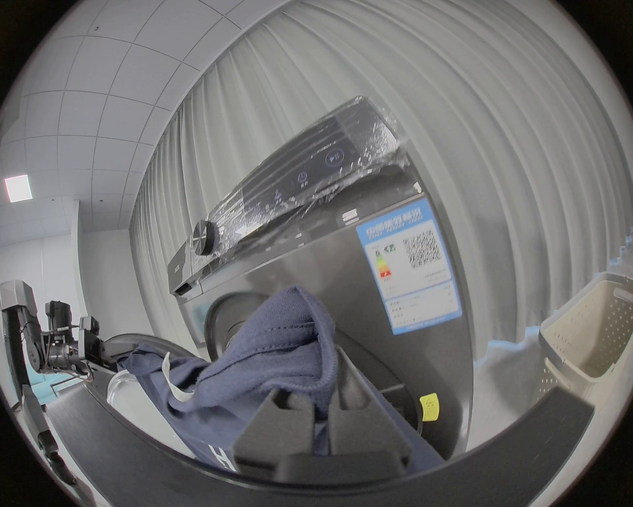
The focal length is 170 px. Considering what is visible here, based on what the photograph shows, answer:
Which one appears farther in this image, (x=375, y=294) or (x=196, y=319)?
(x=196, y=319)

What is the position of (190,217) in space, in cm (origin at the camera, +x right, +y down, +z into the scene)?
(-94.4, -26.2, 107.9)

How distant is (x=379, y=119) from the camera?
0.134 m

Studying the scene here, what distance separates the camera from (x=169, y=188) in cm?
124.0

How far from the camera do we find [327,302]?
187mm

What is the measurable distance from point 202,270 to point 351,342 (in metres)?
0.289

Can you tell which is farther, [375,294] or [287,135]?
[287,135]

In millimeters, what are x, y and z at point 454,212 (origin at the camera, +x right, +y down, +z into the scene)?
(523, -153, 537)

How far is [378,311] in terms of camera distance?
16.3 cm

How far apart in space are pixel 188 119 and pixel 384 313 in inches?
80.51

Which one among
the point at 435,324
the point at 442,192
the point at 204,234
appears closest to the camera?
the point at 435,324

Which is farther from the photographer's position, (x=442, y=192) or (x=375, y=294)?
(x=442, y=192)

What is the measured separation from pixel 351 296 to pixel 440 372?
0.136 metres

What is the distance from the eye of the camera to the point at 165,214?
1.325m

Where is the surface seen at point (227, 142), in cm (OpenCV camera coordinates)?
(-56.6, -69.7, 89.7)

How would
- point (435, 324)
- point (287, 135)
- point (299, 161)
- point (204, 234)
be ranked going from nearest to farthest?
point (435, 324) < point (299, 161) < point (204, 234) < point (287, 135)

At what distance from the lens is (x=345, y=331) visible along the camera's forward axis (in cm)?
18.3

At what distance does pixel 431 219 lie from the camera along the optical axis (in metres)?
0.133

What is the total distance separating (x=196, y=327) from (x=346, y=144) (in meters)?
0.513

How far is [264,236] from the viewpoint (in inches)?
8.27

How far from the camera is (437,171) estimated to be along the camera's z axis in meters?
0.535

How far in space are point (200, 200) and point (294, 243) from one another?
1.192m

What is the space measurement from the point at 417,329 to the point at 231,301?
284 millimetres
